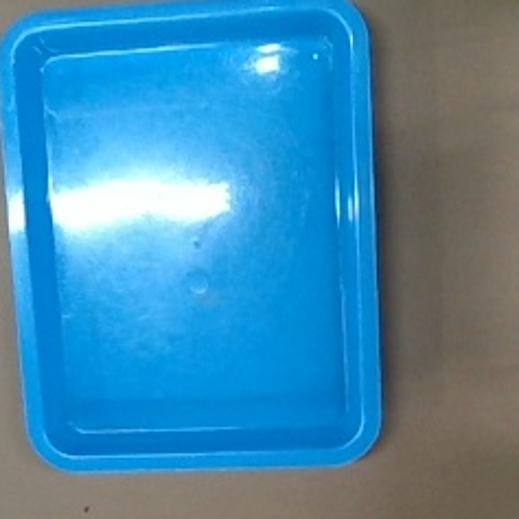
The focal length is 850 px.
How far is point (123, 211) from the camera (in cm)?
63.5
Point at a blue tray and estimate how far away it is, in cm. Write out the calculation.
Position in the image: (191, 167)
Edge pixels: (181, 2), (197, 468)
Span in pixels = sqrt((197 - 181)^2 + (468 - 2)^2) = 466 px
True span: about 33.2 cm
Depth = focal length * true span / span in pixels = 850 * 33.2 / 466 = 60.6 cm
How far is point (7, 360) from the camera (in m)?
0.660
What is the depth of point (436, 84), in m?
0.605
